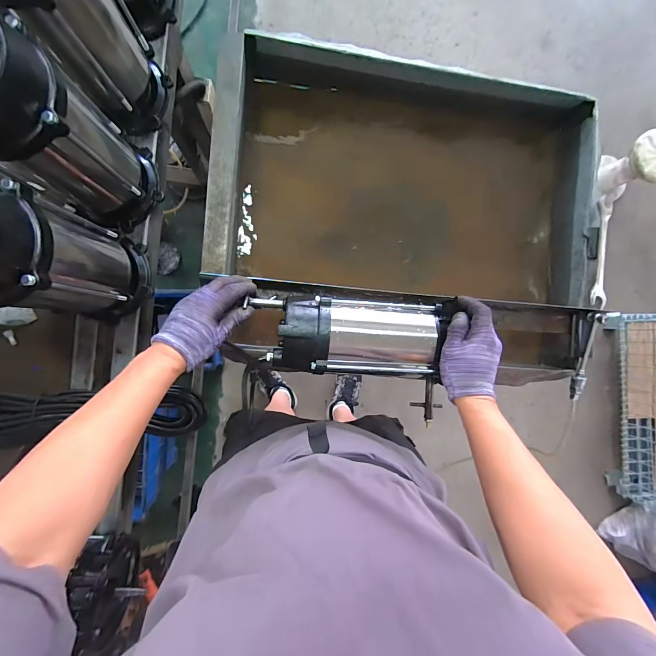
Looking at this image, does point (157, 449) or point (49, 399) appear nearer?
point (49, 399)

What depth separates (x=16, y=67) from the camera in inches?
11.33

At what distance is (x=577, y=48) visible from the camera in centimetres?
162.9

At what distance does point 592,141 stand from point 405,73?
417 mm

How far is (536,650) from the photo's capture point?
0.597 ft

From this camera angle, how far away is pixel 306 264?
81.8 cm

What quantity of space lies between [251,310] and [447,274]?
513mm

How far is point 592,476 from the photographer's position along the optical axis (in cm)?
158.5

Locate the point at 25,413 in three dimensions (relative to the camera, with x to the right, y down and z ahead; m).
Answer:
(-0.468, 0.133, 0.508)

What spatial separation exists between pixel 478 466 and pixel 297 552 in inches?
11.16

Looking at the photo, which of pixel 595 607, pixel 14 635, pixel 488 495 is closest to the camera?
pixel 14 635

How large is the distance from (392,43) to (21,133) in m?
1.669

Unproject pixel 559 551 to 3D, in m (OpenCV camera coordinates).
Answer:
(0.237, 0.229, 0.335)

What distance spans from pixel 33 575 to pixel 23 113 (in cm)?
40.1

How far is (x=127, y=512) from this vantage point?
0.579 m

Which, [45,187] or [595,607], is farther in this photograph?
[45,187]

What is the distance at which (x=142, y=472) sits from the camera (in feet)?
3.458

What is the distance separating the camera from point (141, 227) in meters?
0.554

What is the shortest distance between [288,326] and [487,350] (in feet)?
0.899

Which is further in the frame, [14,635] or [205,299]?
[205,299]

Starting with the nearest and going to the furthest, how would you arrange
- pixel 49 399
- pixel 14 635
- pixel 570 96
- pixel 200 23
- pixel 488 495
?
pixel 14 635 < pixel 488 495 < pixel 49 399 < pixel 570 96 < pixel 200 23

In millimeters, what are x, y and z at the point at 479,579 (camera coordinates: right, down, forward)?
(104, 173, 226)

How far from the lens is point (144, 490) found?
1.055m
